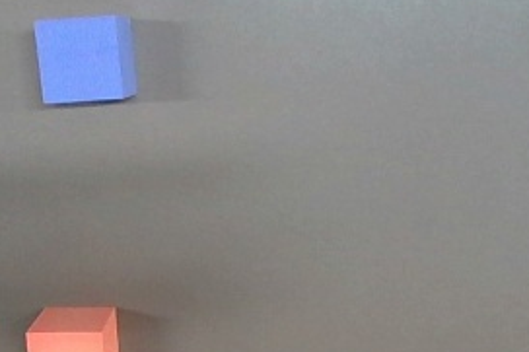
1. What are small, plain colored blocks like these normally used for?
They are normally used for stacking, building or sorting.
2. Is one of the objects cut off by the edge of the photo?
Yes, the object at the bottom left is cut off by the bottom edge.
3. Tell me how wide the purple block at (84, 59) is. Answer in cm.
7.1
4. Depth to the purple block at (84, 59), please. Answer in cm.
54.4
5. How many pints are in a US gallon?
Eight pints
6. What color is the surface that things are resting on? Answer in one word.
Gray
